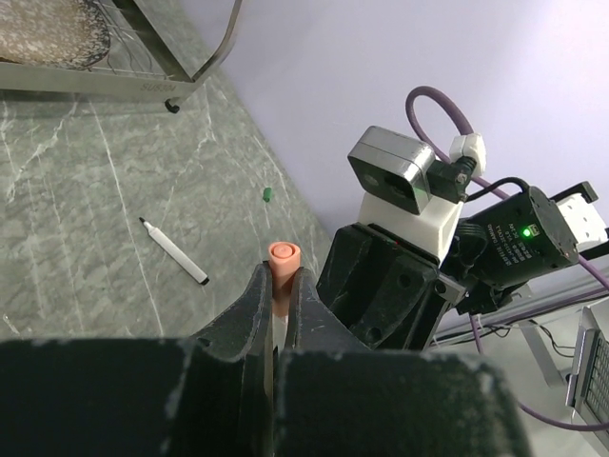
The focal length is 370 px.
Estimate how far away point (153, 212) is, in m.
0.458
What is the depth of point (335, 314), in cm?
21.9
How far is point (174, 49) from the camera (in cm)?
67.5
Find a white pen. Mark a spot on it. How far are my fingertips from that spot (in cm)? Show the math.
Where the fingertips would meet: at (288, 275), depth ≈ 14.9 cm
White pen: at (157, 235), depth ≈ 44.1 cm
Forward = object depth − fingertip depth = 44.1 − 14.9 = 29.2 cm
Right of the fingertips ≈ -16.7 cm
Down from the fingertips ≈ -1.2 cm
Straight-line distance = √(forward² + right² + down²) = √(29.2² + (-16.7)² + (-1.2)²) = 33.7 cm
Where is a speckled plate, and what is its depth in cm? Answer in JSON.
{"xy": [62, 33], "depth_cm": 40.4}
